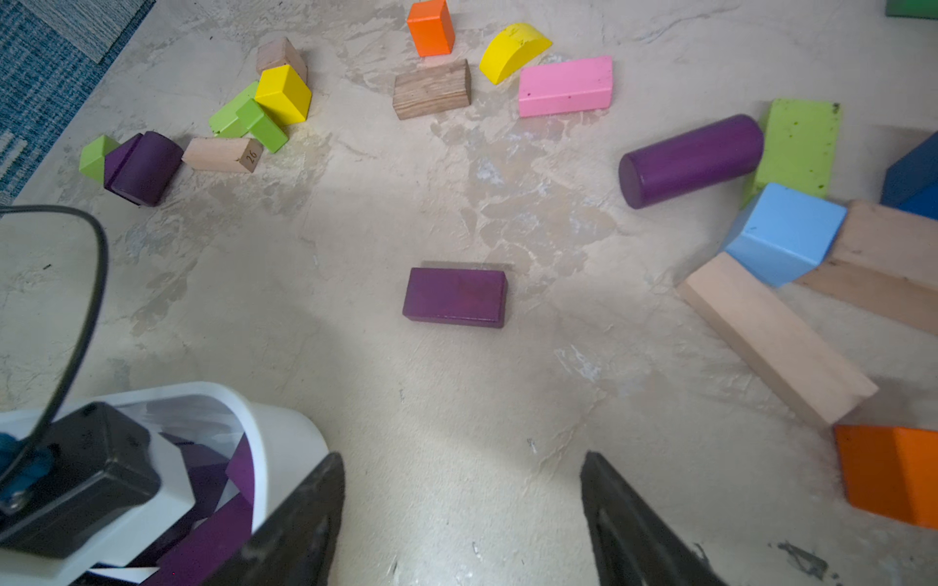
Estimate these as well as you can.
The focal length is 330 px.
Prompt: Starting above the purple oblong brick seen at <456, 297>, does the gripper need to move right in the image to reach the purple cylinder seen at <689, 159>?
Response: Yes

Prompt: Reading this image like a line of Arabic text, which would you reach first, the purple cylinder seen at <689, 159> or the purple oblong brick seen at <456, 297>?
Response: The purple cylinder

